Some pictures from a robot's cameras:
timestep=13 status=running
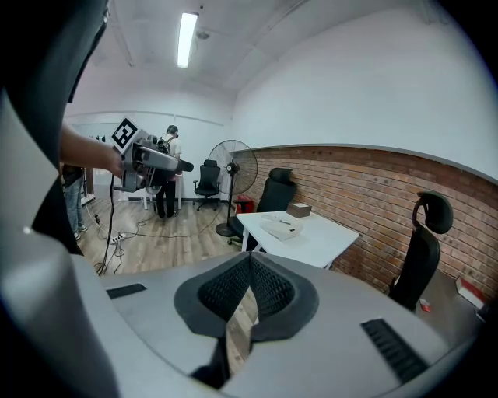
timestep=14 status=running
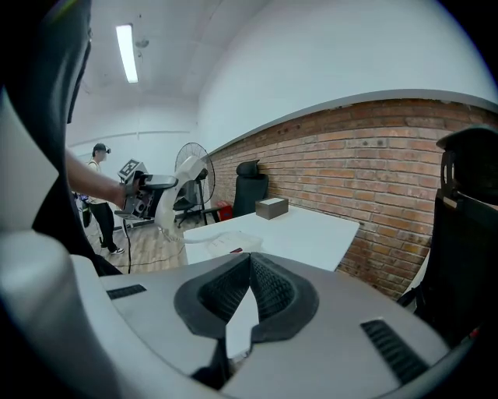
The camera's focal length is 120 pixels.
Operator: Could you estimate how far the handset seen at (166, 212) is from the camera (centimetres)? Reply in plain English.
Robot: It's 25 cm away.
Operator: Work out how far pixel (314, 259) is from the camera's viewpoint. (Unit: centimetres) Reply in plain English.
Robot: Roughly 35 cm from the viewpoint.
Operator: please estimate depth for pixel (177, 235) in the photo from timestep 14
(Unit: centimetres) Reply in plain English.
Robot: Somewhere near 197 cm.
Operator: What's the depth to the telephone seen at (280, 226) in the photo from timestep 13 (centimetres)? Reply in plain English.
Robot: Looks like 65 cm.
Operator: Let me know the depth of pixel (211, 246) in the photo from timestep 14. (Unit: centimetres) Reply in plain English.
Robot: Close to 40 cm.
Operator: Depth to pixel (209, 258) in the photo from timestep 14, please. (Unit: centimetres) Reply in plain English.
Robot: Around 40 cm.
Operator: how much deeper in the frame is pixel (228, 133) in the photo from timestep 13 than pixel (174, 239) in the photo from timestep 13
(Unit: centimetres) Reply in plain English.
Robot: I'd say 162 cm.
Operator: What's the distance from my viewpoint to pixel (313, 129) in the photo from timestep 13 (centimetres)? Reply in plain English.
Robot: Its depth is about 102 cm.
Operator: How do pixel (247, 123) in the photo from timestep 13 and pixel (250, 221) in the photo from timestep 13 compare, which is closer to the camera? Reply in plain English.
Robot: Pretty sure it's pixel (250, 221) in the photo from timestep 13.
